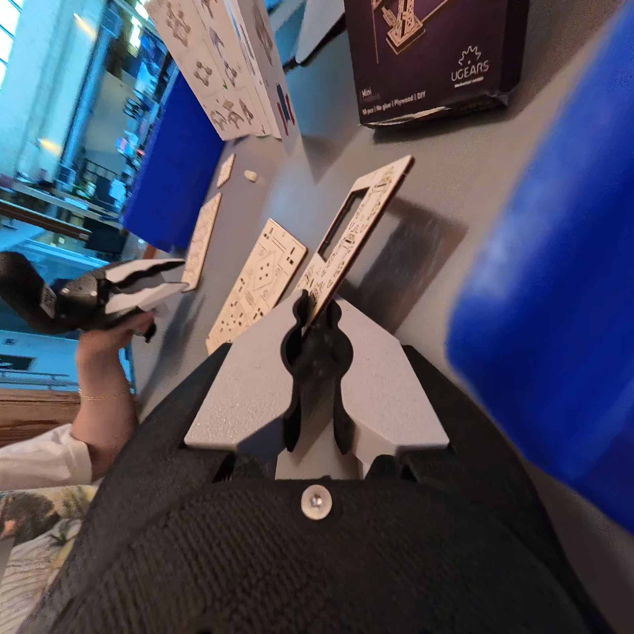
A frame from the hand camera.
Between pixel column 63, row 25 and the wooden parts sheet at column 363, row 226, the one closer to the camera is the wooden parts sheet at column 363, row 226.
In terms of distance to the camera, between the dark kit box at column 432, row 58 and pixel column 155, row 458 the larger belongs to the dark kit box at column 432, row 58.
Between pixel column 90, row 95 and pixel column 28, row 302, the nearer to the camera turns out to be pixel column 28, row 302.
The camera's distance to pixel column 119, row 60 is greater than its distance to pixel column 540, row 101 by 442.7 cm.
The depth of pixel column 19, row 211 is 384.6 cm.
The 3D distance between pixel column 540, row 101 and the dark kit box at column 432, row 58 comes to 5.3 cm.
